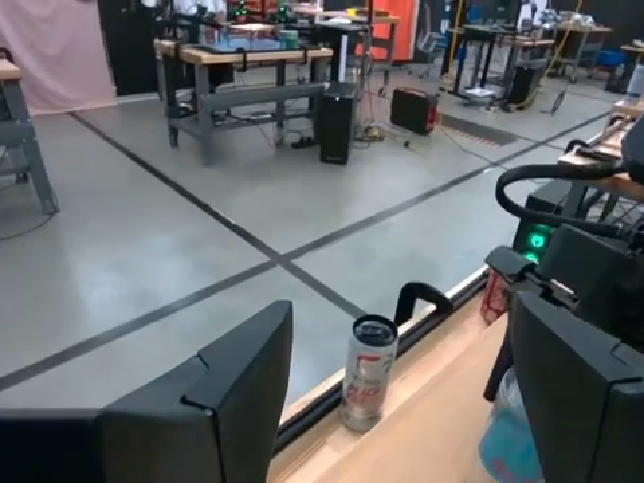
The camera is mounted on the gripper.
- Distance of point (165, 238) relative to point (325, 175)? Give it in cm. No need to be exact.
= 146
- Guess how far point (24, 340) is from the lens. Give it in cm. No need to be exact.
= 178
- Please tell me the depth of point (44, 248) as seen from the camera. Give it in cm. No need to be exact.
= 236
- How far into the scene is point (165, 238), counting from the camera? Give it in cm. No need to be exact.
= 255
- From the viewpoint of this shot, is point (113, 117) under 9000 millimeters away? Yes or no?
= Yes
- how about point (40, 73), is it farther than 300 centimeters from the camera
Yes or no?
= Yes
